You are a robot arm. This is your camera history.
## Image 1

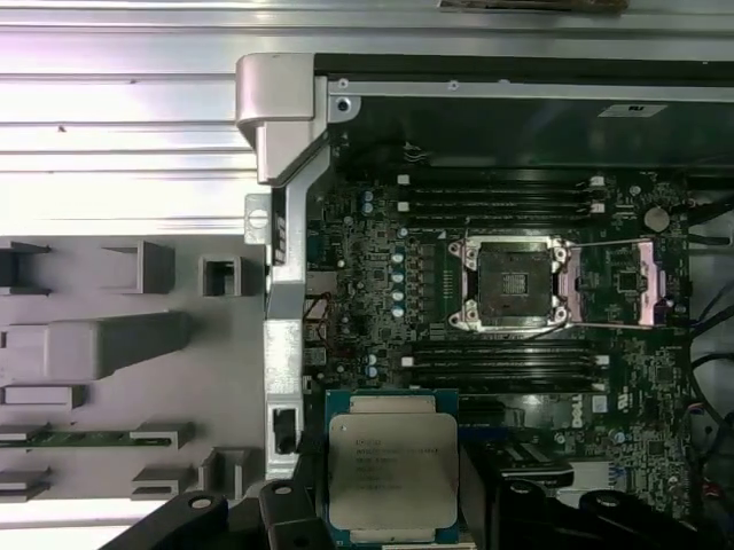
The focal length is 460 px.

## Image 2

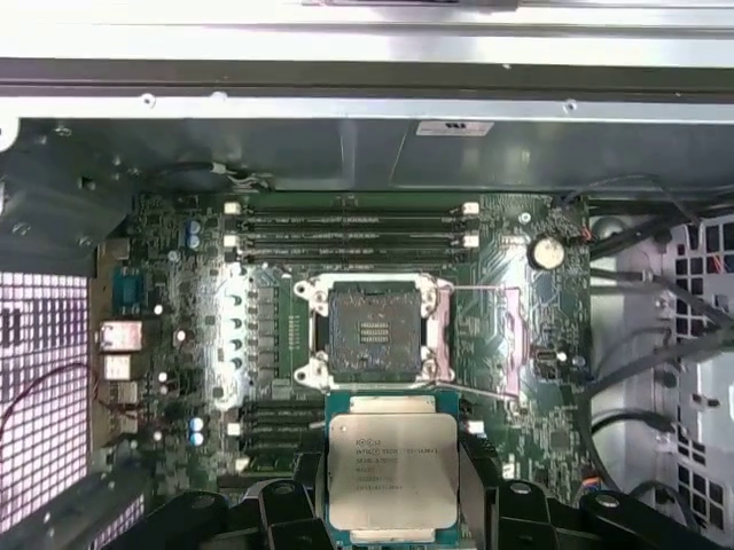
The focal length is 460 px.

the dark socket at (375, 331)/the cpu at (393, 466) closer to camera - the cpu
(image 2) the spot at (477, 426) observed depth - 28 centimetres
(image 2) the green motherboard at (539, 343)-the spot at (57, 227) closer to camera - the spot at (57, 227)
